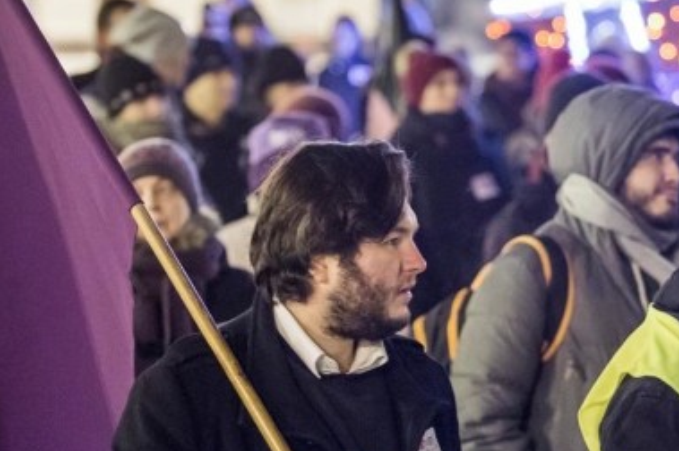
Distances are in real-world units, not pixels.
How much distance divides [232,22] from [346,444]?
40.0 feet

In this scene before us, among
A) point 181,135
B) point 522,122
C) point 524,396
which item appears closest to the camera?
point 524,396

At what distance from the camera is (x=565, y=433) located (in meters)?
6.39

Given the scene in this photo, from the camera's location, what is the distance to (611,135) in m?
6.61

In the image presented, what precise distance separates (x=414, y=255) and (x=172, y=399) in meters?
0.55

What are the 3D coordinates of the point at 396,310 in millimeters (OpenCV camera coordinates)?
(108, 160, 4641)

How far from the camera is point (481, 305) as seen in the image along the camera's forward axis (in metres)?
6.51

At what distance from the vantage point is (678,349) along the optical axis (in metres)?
5.15

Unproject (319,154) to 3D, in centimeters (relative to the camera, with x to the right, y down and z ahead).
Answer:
(-4, -13, 465)

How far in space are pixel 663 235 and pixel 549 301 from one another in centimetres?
42

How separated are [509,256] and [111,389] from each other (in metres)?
1.60

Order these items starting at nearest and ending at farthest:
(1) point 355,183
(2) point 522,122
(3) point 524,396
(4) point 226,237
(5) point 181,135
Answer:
(1) point 355,183 → (3) point 524,396 → (4) point 226,237 → (5) point 181,135 → (2) point 522,122

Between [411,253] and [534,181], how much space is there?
13.3 ft

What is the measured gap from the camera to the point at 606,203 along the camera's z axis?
21.6 ft

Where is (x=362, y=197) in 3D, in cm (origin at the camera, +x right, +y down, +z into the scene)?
(4, -5, 462)

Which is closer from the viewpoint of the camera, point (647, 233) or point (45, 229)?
point (45, 229)

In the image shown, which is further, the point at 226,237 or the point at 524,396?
the point at 226,237

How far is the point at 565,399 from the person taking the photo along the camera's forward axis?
252 inches

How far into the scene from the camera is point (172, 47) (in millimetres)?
11359

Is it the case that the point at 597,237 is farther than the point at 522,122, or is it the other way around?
the point at 522,122

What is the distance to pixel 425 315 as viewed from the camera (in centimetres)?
785

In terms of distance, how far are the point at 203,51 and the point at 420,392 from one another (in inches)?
274

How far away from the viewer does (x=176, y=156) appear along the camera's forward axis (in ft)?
23.8
